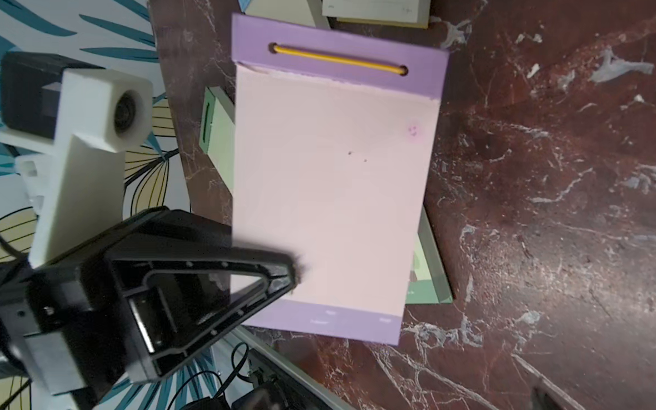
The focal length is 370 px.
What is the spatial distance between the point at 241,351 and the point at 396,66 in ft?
1.942

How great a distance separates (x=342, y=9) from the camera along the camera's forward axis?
26.8 cm

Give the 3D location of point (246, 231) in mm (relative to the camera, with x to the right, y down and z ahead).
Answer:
(-38, 12, 195)

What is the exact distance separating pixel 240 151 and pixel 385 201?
0.230 ft

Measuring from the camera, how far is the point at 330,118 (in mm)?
170

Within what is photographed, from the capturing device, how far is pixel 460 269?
254mm

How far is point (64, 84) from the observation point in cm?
17.8

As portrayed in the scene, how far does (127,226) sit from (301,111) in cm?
11.4

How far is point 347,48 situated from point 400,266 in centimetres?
10.0

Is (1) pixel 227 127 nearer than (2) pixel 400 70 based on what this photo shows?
No

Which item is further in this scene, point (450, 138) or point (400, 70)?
point (450, 138)

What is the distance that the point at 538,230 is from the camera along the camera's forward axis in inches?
7.90

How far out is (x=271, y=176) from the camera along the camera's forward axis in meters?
0.183

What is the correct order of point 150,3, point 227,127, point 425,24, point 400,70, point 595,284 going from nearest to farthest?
1. point 400,70
2. point 595,284
3. point 425,24
4. point 227,127
5. point 150,3

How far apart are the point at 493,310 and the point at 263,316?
0.488 feet

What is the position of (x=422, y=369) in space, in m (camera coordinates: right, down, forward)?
(0.082, 0.130, 0.313)

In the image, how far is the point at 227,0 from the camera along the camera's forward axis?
42.8cm

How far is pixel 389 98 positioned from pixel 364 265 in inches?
3.08

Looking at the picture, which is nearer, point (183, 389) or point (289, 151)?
point (289, 151)

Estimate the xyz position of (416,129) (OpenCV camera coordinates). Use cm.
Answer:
(4.1, -3.2, 16.5)

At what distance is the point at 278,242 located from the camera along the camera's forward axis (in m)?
0.194

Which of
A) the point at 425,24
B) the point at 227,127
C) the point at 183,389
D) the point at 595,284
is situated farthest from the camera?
the point at 183,389

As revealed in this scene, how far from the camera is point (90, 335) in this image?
18.5 centimetres
